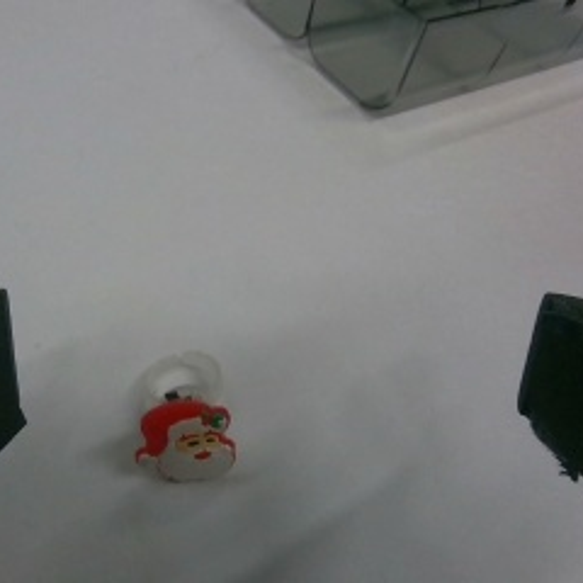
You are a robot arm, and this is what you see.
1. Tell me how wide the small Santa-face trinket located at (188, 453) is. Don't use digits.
nineteen millimetres
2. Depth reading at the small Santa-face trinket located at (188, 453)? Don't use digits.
one hundred twenty-one millimetres
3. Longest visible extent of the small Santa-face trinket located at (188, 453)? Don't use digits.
thirty-four millimetres
